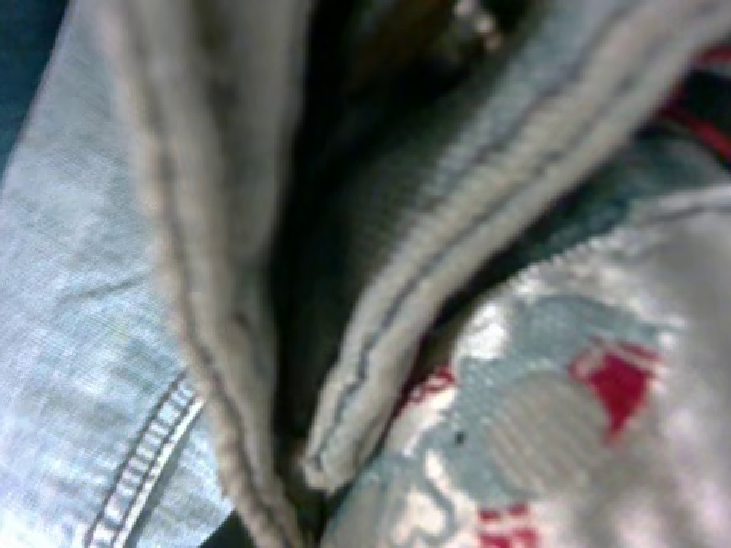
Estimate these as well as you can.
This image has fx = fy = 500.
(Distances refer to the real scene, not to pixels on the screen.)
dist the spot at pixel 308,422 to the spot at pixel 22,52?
13.3 cm

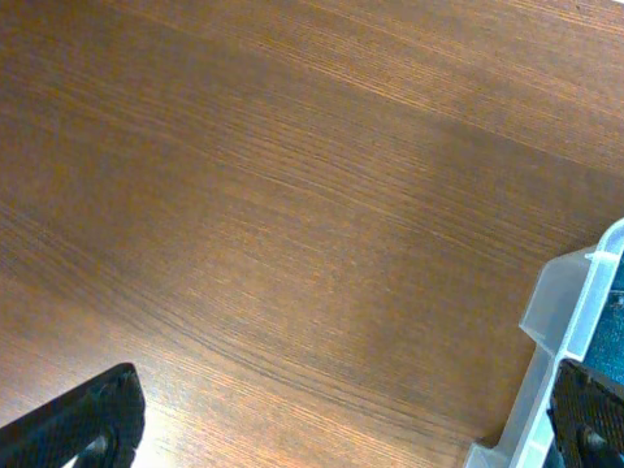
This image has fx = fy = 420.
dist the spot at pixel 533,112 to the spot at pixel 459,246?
13.5 cm

